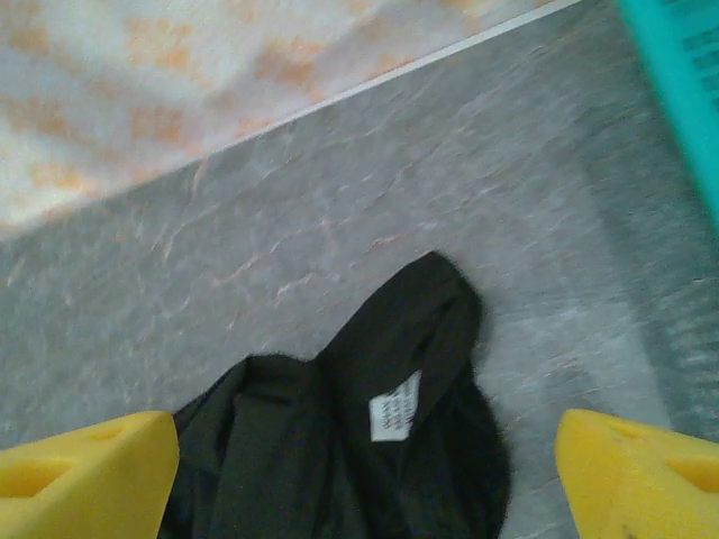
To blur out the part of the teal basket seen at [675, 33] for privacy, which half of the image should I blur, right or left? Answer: right
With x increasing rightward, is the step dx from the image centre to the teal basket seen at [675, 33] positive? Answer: yes
